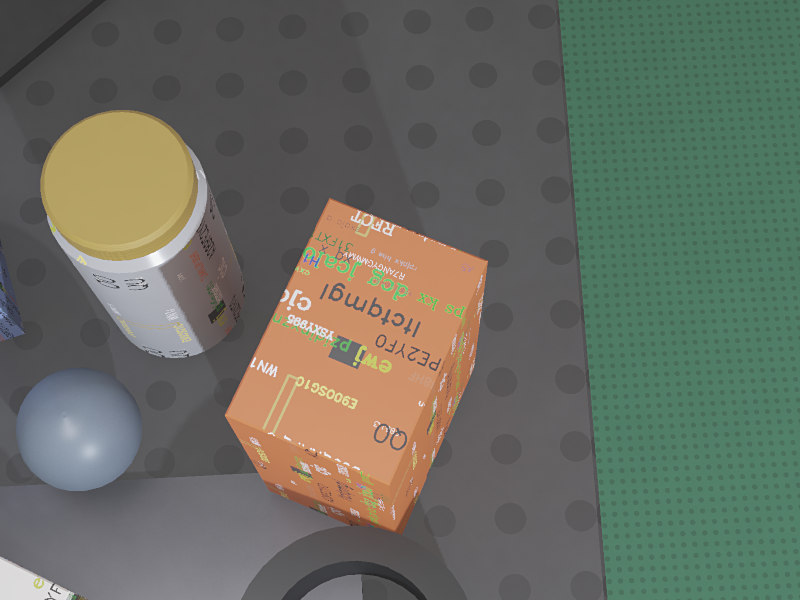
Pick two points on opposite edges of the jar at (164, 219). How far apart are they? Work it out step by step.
Actual span ≈ 6.4 cm
Edge pixels: (84, 277), (209, 188)
Apparent span = √((209 - 84)² + (277 - 188)²) = 153 px
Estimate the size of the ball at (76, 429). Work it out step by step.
Actual span ≈ 5.5 cm
Edge pixels: (16, 429), (141, 429)
Apparent span = 141 - 16 = 125 px
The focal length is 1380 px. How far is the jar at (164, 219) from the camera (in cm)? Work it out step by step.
Depth = focal length · actual span / apparent span = 1380 · 6.4 / 153 = 57.7 cm
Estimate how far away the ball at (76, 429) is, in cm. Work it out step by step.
Depth = focal length · actual span / apparent span = 1380 · 5.5 / 125 = 60.7 cm
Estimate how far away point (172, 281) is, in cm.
57.4
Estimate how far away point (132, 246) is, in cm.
53.5
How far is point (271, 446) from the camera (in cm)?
52.7
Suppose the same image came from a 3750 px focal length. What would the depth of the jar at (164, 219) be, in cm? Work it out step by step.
Depth = focal length · actual span / apparent span = 3750 · 6.4 / 153 = 156.9 cm
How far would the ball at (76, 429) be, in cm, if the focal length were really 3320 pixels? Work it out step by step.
Depth = focal length · actual span / apparent span = 3320 · 5.5 / 125 = 146.1 cm
